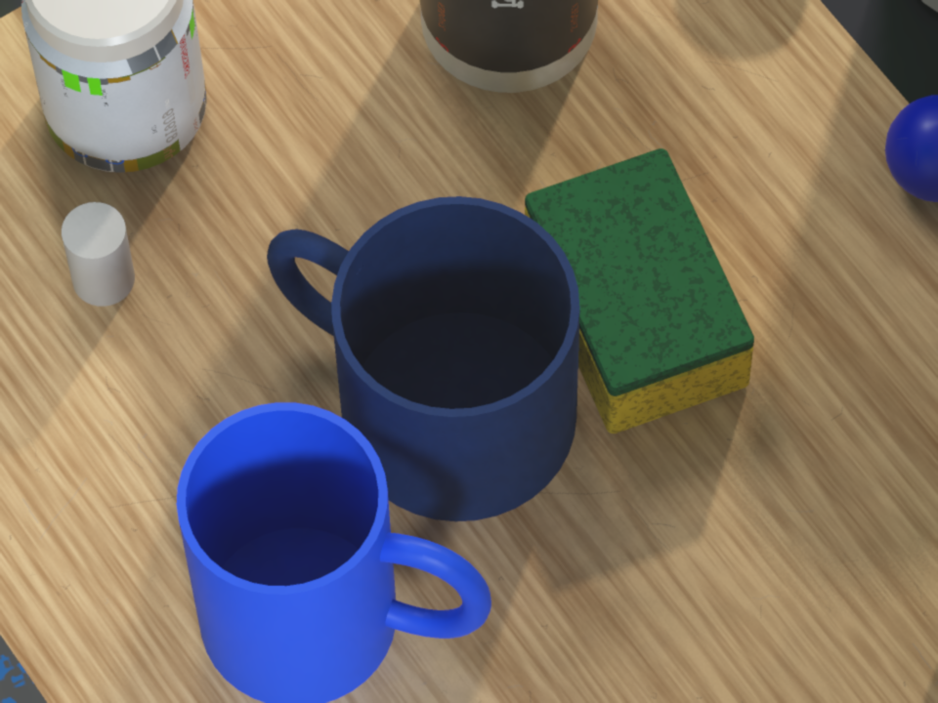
For the log: distance between the mug near (300, 528) and the cylinder near (98, 254) (cm)? Answer in JSON. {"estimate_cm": 12}
Tell me the distance from the viewpoint to the mug near (300, 528). I need it in cm. Answer in JSON. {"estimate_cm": 139}
Compute the depth of point (617, 544) in camera coordinates. I need it in cm. Answer in JSON. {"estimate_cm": 139}
Say the depth of point (788, 639). I need it in cm. Answer in JSON. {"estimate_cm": 138}
